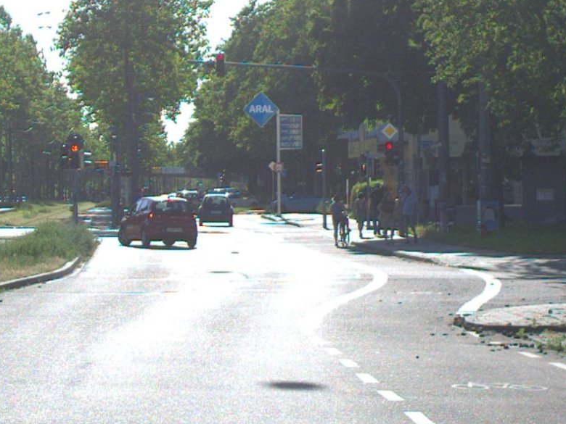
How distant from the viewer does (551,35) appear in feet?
179

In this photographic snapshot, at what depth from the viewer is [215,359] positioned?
926 inches

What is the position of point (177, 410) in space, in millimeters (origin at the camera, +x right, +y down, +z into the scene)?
(-753, 1404, 17670)

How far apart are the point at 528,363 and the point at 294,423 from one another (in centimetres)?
739

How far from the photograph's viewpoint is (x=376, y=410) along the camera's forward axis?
58.8 ft

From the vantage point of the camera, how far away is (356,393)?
19443 mm

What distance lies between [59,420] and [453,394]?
4.17m

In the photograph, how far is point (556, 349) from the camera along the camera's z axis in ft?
87.1

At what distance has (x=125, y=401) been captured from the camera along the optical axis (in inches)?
723

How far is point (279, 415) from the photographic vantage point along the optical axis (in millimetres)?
17511

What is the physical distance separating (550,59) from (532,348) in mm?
28674

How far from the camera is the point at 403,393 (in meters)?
19.7

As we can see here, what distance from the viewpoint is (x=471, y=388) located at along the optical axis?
67.0ft

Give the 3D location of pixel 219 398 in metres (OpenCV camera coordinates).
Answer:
(-0.48, 1.41, 18.81)

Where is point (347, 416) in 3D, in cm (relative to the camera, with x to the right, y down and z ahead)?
(45, 143, 1757)
